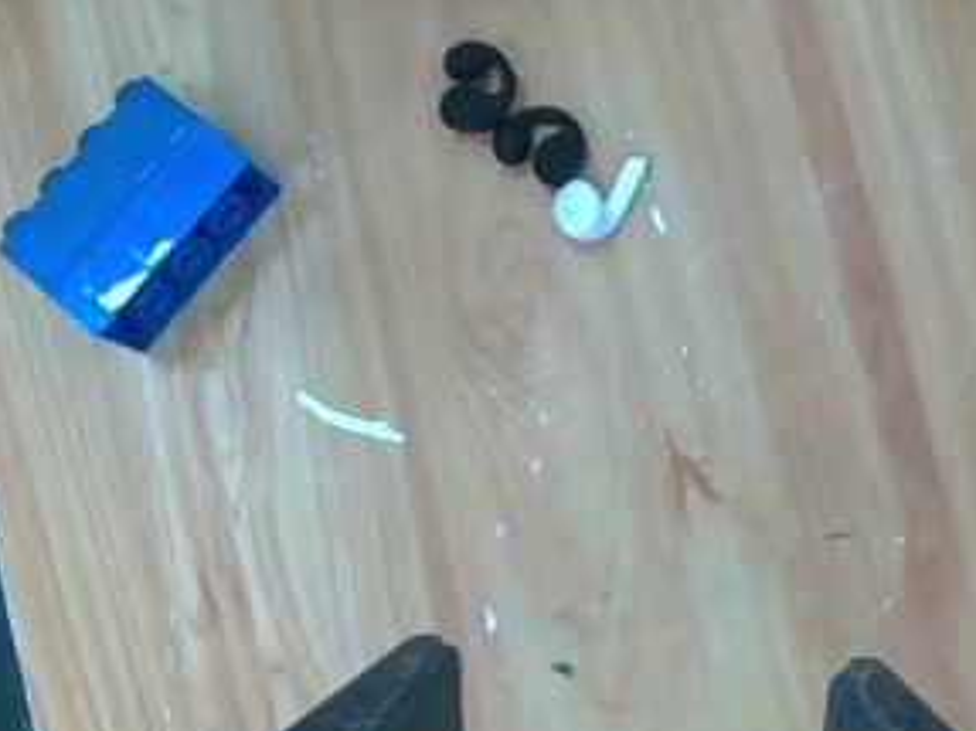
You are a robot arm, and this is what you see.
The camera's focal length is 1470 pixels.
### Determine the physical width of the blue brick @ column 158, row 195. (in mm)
63 millimetres

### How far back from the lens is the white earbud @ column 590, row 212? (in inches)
16.4 inches

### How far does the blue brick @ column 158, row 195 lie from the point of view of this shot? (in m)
0.396 metres

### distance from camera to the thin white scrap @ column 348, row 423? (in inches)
16.7 inches

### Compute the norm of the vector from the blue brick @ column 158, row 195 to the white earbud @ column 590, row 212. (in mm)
118 millimetres

